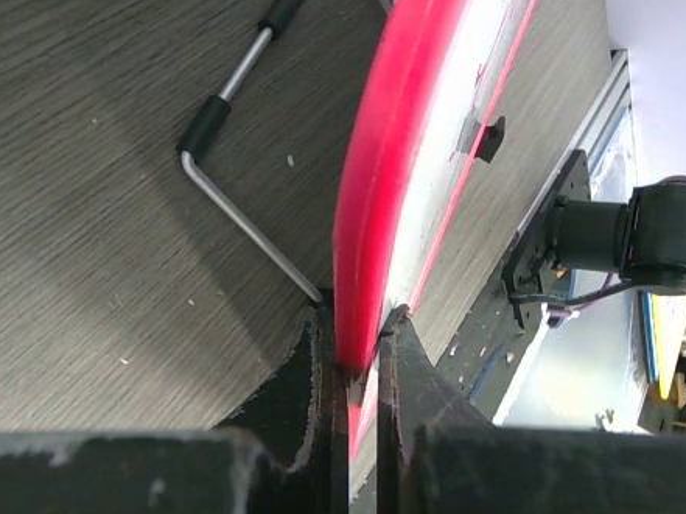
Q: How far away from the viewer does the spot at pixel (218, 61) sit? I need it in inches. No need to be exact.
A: 10 inches
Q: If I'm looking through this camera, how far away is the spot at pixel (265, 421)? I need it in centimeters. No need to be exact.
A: 8 centimeters
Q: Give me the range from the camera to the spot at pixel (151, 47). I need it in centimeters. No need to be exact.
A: 22 centimeters
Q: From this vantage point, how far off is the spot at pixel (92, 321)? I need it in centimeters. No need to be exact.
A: 22 centimeters
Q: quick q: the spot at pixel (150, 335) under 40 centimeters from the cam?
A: yes
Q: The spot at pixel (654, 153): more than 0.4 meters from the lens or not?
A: yes
